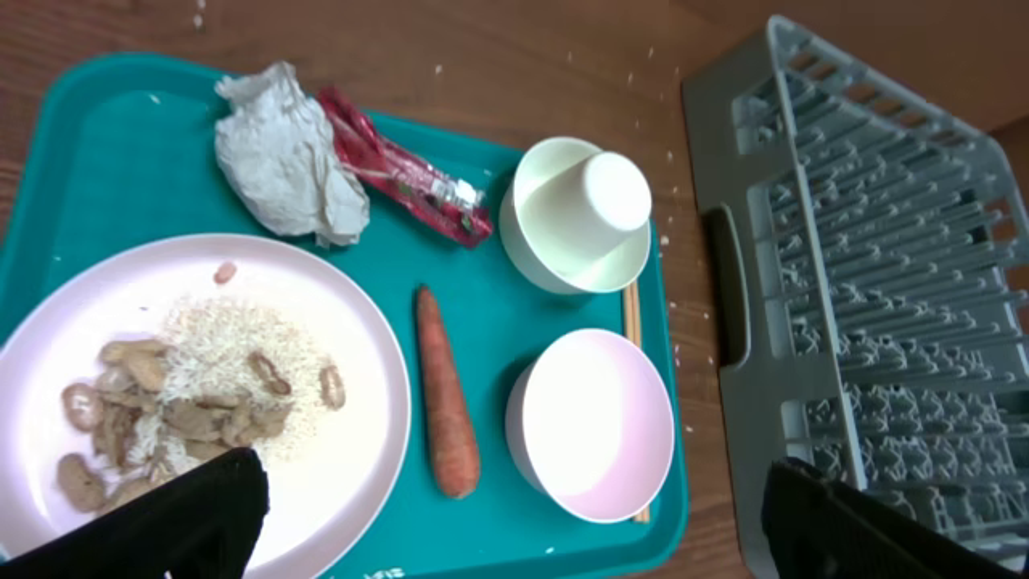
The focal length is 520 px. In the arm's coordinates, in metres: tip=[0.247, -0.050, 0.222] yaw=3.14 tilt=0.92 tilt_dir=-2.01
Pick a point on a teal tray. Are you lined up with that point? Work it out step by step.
Teal tray: at (122, 184)
Going straight down, the gripper lands at: (311, 477)
Gap right in the picture ≈ -0.117 m
Gap up in the picture ≈ 0.148 m
Picture right, in the arm's axes = (cos(yaw), sin(yaw)) = (cos(3.14), sin(3.14)) = (-1.000, 0.002)
Picture up, in the arm's axes = (-sin(yaw), cos(yaw)) = (-0.002, -1.000)
Move = gap right × picture right + gap up × picture up = -0.117 × (-1.000, 0.002) + 0.148 × (-0.002, -1.000) = (0.117, -0.148) m
Goal = tip + move = (0.247, -0.050) + (0.117, -0.148) = (0.364, -0.198) m
Distance to move = √(0.117² + (-0.148)²) = 0.189 m
Lined up (within 0.02 m)? 0.189 ≥ 0.02, so no
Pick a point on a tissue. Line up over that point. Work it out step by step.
Tissue: at (301, 193)
Going straight down, the gripper lands at: (311, 477)
Gap right in the picture ≈ -0.030 m
Gap up in the picture ≈ 0.153 m
Picture right, in the arm's axes = (cos(yaw), sin(yaw)) = (cos(3.14), sin(3.14)) = (-1.000, 0.002)
Picture up, in the arm's axes = (-sin(yaw), cos(yaw)) = (-0.002, -1.000)
Move = gap right × picture right + gap up × picture up = -0.030 × (-1.000, 0.002) + 0.153 × (-0.002, -1.000) = (0.030, -0.153) m
Goal = tip + move = (0.247, -0.050) + (0.030, -0.153) = (0.277, -0.203) m
Distance to move = √(0.030² + (-0.153)²) = 0.156 m
Lined up already (within 0.02 m)? 0.156 ≥ 0.02, so no
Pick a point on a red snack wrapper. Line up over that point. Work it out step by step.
Red snack wrapper: at (441, 200)
Going straight down, the gripper lands at: (311, 477)
Gap right in the picture ≈ 0.051 m
Gap up in the picture ≈ 0.167 m
Picture right, in the arm's axes = (cos(yaw), sin(yaw)) = (cos(3.14), sin(3.14)) = (-1.000, 0.002)
Picture up, in the arm's axes = (-sin(yaw), cos(yaw)) = (-0.002, -1.000)
Move = gap right × picture right + gap up × picture up = 0.051 × (-1.000, 0.002) + 0.167 × (-0.002, -1.000) = (-0.051, -0.167) m
Goal = tip + move = (0.247, -0.050) + (-0.051, -0.167) = (0.196, -0.217) m
Distance to move = √((-0.051)² + (-0.167)²) = 0.175 m
Lined up already (within 0.02 m)? 0.175 ≥ 0.02, so no
